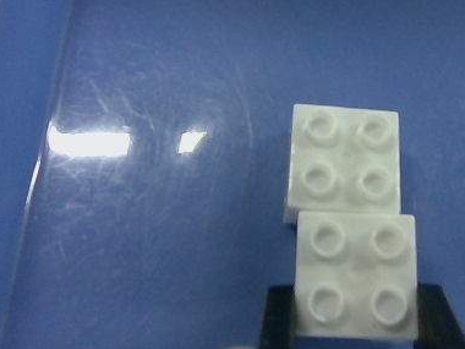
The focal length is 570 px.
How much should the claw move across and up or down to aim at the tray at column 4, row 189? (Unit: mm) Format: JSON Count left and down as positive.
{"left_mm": 100, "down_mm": -36}
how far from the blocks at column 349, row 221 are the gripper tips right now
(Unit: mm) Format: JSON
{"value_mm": 29}
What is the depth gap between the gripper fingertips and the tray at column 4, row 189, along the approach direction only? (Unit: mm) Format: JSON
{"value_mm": 7}
